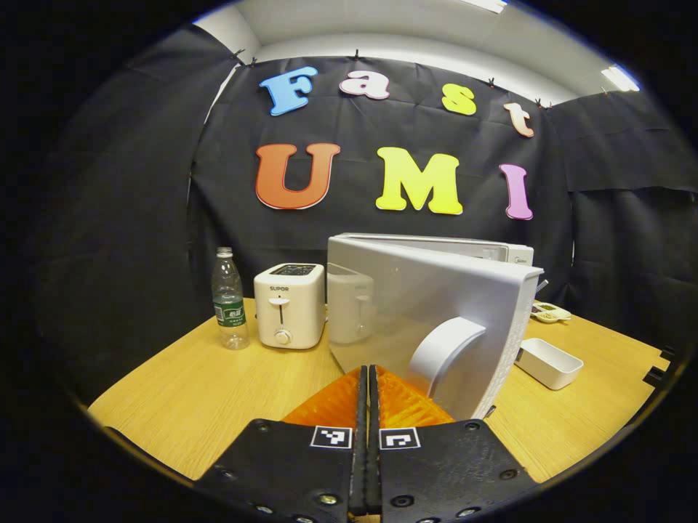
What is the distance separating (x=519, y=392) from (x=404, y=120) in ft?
3.411

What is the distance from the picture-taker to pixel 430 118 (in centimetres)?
76.6

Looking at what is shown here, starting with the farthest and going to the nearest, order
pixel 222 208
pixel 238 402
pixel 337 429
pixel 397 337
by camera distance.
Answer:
pixel 222 208, pixel 238 402, pixel 397 337, pixel 337 429

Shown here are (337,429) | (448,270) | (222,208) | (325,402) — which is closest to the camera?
(337,429)

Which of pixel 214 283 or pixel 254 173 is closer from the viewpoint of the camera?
pixel 214 283

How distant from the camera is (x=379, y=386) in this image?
0.363ft

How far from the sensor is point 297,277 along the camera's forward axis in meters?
0.417

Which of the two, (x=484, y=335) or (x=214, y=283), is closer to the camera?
(x=484, y=335)

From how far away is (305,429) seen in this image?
0.064 meters

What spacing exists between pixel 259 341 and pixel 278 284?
157 millimetres

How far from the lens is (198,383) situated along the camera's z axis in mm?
254

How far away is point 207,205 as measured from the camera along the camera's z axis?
70.2 centimetres

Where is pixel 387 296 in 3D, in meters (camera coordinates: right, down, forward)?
(0.033, 0.034, 0.195)

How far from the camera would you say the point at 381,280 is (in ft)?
0.672

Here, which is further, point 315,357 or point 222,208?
point 222,208

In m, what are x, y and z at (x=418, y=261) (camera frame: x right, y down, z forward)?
(0.049, 0.000, 0.160)

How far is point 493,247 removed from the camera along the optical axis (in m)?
0.364

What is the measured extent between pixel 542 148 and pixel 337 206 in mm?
1111

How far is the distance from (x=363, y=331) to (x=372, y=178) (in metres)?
0.687

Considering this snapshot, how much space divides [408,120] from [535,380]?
103.2cm

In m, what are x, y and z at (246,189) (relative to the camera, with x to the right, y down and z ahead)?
(-0.367, -0.283, 0.728)

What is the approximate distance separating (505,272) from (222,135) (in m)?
1.002

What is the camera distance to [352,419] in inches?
3.12
